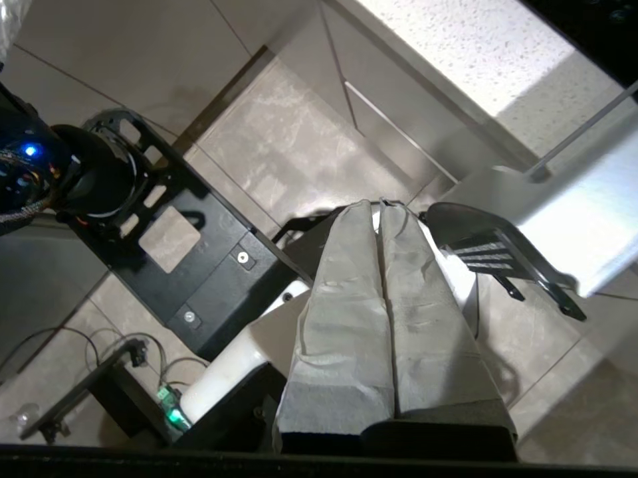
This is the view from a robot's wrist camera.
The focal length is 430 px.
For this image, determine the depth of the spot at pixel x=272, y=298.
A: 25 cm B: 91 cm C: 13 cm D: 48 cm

D

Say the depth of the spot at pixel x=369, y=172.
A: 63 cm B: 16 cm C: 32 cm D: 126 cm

D

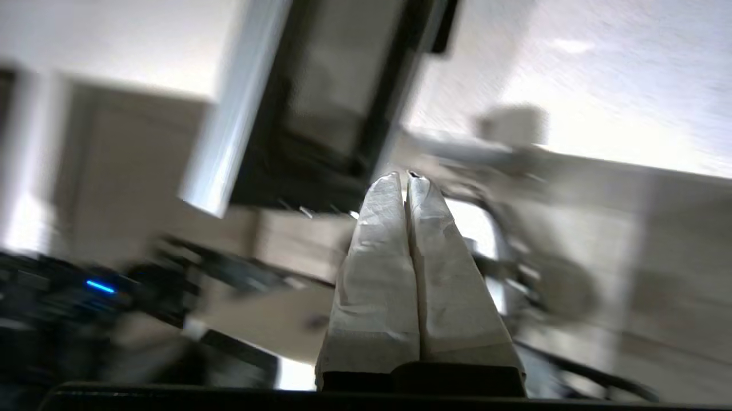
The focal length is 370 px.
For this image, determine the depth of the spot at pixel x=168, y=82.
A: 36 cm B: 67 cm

B

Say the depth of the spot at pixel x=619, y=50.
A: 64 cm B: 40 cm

B

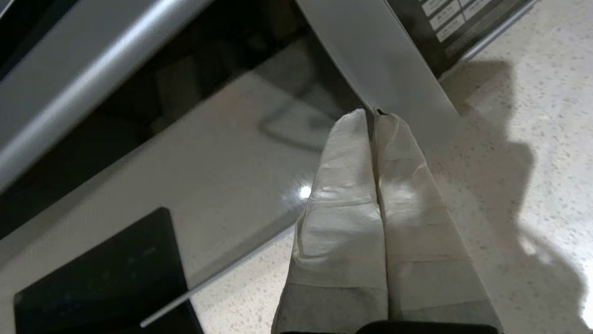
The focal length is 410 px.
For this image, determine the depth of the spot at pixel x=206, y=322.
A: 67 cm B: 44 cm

B

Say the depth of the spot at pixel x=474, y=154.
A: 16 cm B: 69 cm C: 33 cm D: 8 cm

C

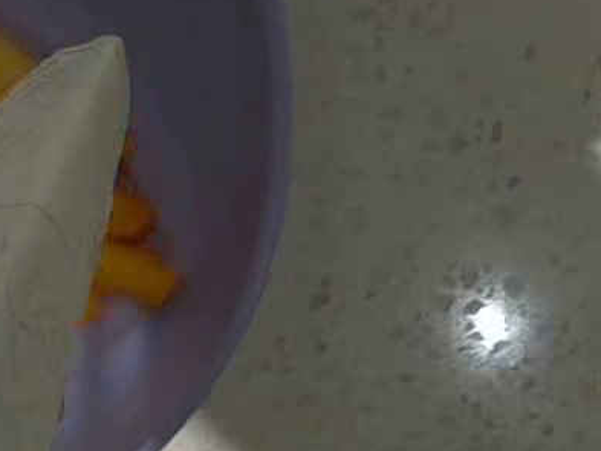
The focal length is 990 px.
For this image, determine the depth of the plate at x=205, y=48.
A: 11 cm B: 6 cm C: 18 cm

C

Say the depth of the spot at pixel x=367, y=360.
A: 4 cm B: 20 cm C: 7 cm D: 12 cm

B

